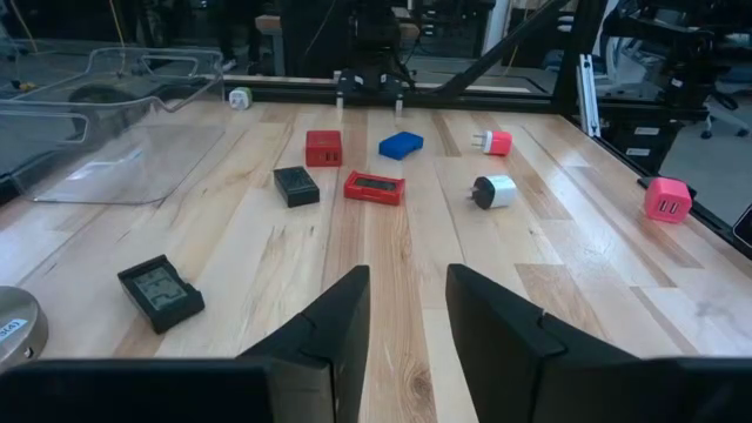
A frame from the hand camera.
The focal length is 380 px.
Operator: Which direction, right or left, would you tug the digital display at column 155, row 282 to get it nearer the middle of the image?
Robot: right
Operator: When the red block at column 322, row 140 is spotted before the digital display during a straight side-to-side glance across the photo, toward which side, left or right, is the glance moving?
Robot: left
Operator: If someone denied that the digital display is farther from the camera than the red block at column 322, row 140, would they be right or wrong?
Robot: right
